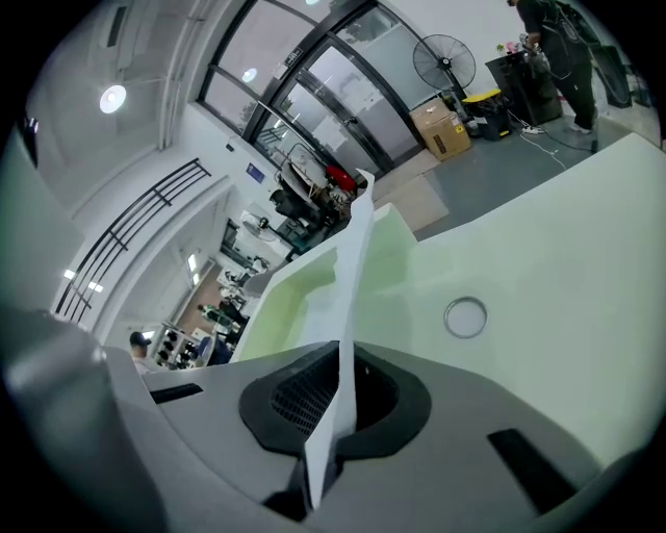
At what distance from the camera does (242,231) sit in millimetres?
3722

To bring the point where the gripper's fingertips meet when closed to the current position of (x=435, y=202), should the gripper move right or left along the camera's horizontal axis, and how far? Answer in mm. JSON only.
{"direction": "right", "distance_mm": 899}

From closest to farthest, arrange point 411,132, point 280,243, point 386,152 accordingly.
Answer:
point 411,132, point 386,152, point 280,243

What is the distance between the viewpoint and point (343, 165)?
2713 mm

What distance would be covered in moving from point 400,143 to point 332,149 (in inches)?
47.65

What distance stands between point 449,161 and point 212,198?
4311 mm

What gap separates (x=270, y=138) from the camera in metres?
2.551

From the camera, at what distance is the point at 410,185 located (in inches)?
70.57

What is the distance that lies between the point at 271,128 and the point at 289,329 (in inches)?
148.22

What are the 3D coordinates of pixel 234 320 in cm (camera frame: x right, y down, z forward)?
(-206.1, 106.1, 263.0)

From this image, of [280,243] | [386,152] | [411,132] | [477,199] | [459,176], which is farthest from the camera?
[280,243]

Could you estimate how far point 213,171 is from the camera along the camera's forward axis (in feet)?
9.555

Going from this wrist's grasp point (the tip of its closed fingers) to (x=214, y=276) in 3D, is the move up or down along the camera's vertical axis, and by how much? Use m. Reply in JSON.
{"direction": "down", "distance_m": 0.383}

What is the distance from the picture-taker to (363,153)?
97.24 inches

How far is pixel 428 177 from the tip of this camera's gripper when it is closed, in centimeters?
214.8

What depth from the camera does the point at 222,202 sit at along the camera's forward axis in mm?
3560

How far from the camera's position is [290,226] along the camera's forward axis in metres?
3.704

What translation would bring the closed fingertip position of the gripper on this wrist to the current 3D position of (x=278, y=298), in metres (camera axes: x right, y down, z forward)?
(-0.088, -0.003, 0.120)

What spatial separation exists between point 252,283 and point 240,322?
2380mm

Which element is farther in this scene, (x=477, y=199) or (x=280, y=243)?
(x=280, y=243)

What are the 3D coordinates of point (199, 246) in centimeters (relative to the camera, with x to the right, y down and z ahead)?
(-427.6, -58.5, 379.7)

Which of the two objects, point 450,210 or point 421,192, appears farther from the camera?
point 421,192

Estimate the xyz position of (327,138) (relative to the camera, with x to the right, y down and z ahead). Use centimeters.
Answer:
(-24.6, -228.7, 239.0)

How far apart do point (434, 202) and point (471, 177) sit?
1.485ft

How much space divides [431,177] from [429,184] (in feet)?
0.522

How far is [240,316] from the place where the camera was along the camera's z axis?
2.738 m

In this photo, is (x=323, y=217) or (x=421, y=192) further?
(x=323, y=217)
